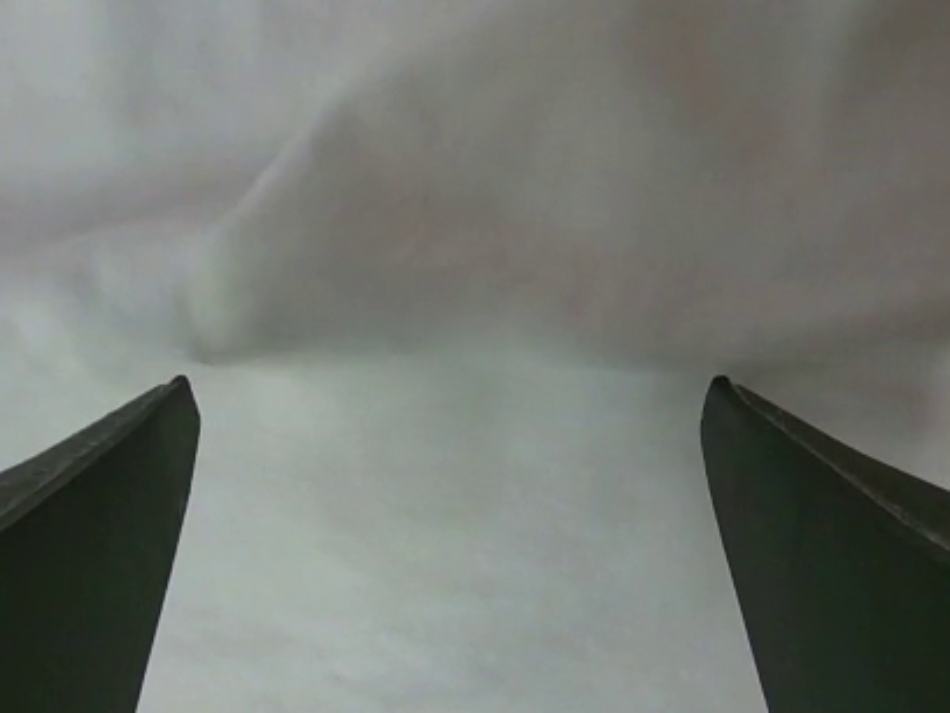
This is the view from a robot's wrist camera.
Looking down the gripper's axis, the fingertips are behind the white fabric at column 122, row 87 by 0.056 m.
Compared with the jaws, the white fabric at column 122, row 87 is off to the left.
